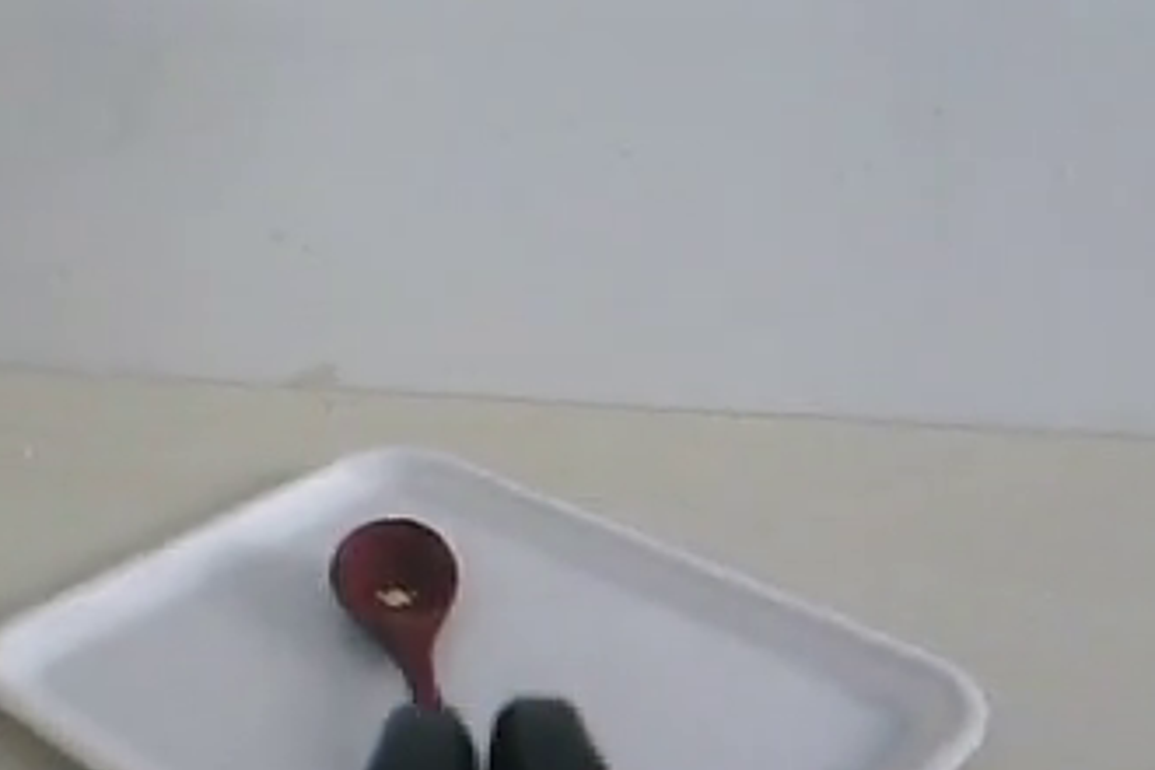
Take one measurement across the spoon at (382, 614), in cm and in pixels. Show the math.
Physical span ≈ 3.1 cm
Edge pixels: (348, 614), (446, 614)
Span in pixels = 446 − 348 = 98 px
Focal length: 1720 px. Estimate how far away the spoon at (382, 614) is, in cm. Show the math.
Depth = focal length × physical span / span in pixels = 1720 × 3.1 / 98 = 54.4 cm
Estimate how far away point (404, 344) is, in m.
0.709
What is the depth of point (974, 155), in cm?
62.5
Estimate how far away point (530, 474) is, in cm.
65.3
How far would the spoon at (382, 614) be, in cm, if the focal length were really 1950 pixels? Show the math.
Depth = focal length × physical span / span in pixels = 1950 × 3.1 / 98 = 61.7 cm
